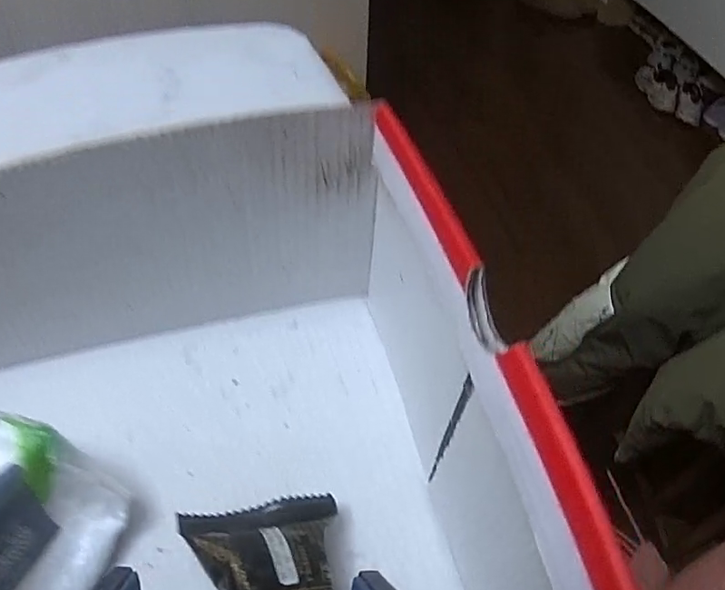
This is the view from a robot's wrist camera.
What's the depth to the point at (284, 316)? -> Roughly 12.4 inches
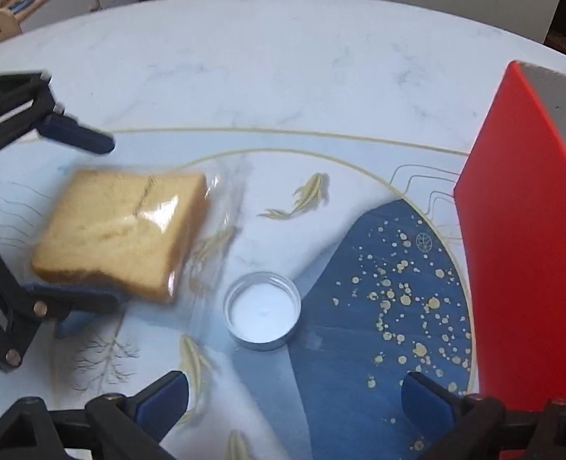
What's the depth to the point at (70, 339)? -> Roughly 7.7 inches
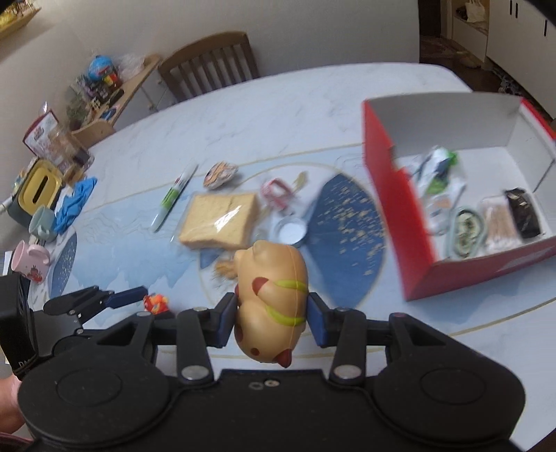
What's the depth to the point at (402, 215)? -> Roughly 8.7 inches
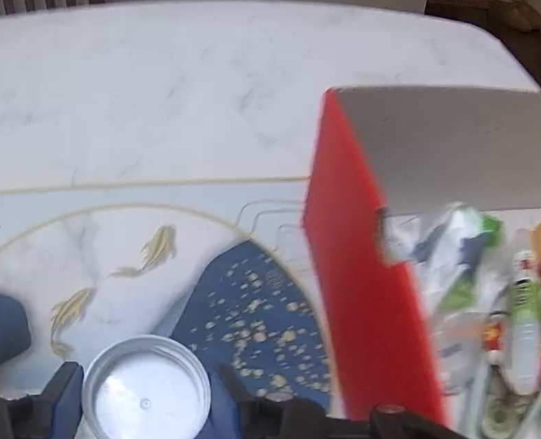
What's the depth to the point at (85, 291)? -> Roughly 11.9 inches
